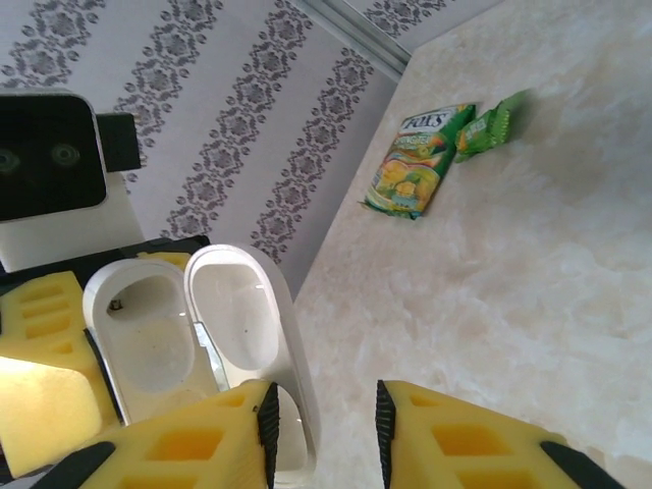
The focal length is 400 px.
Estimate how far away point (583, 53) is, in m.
0.351
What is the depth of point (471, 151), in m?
0.414
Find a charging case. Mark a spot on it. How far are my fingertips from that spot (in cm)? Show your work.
Where the fingertips would meet: at (328, 400), depth ~ 9.3 cm
Charging case: at (153, 315), depth ~ 10.3 cm
Ahead = object depth - fingertip depth = 10.3 - 9.3 = 1.0 cm
Right of the fingertips ~ -4.5 cm
Down from the fingertips ~ -1.8 cm
Distance = sqrt(ahead**2 + right**2 + down**2) = sqrt(1.0**2 + (-4.5)**2 + (-1.8)**2) = 4.9 cm
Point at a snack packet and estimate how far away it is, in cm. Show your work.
Position in the image: (420, 157)
Edge pixels: (389, 214), (445, 107)
Apparent size = sqrt((445 - 389)**2 + (214 - 107)**2) = 121 px
True size ~ 14.6 cm
Distance = focal length * true size / apparent size = 400 * 14.6 / 121 = 48.3 cm
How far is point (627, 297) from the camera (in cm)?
23.9
